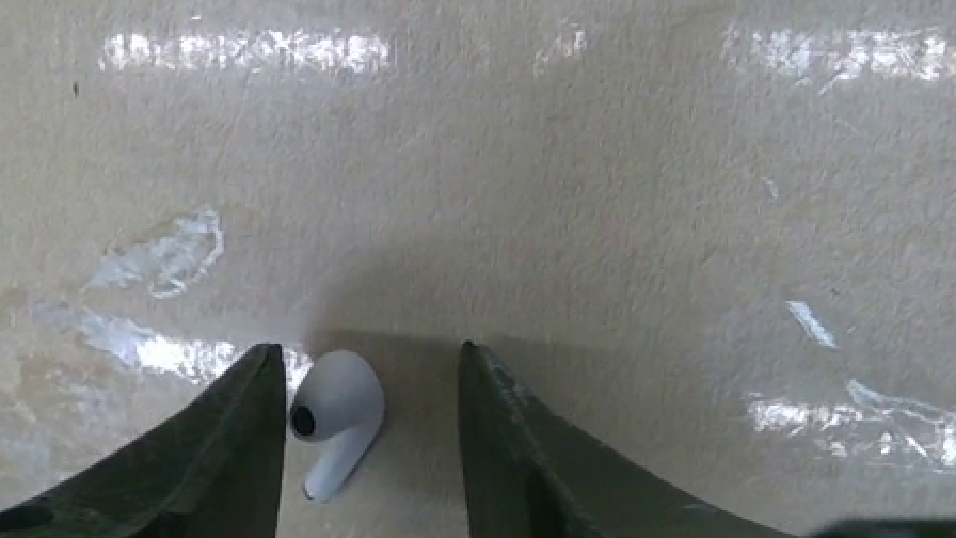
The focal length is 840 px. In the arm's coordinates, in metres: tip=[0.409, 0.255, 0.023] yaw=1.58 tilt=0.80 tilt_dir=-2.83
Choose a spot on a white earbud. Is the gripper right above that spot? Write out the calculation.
White earbud: pixel (340, 415)
Going straight down, the gripper lands at: (383, 354)
Error right in the image ≈ -0.004 m
Error up in the image ≈ -0.009 m
Image right, in the arm's axes = (cos(yaw), sin(yaw)) = (cos(1.58), sin(1.58)) = (-0.009, 1.000)
Image up, in the arm's axes = (-sin(yaw), cos(yaw)) = (-1.000, -0.009)
Move = error right × image right + error up × image up = -0.004 × (-0.009, 1.000) + (-0.009) × (-1.000, -0.009) = (0.009, -0.004) m
New position = tip + move = (0.409, 0.255) + (0.009, -0.004) = (0.418, 0.251) m
Length of the move = √(0.009² + (-0.004)²) = 0.010 m
Lined up (within 0.02 m)? 0.010 < 0.02, so yes
